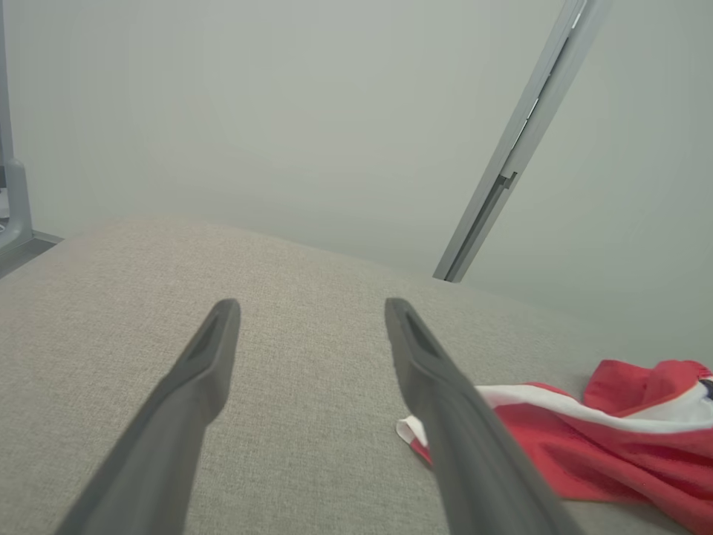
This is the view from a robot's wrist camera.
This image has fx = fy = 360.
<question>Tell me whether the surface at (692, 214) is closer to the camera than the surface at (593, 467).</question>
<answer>no</answer>
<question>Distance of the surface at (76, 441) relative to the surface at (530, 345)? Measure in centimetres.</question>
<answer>about 40.5 centimetres</answer>
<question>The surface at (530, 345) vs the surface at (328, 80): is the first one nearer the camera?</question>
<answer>yes</answer>
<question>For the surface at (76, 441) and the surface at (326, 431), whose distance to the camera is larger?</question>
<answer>the surface at (326, 431)</answer>
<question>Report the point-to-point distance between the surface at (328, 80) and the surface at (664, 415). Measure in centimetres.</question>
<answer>about 64.2 centimetres</answer>
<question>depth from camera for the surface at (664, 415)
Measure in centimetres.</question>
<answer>about 23.6 centimetres</answer>
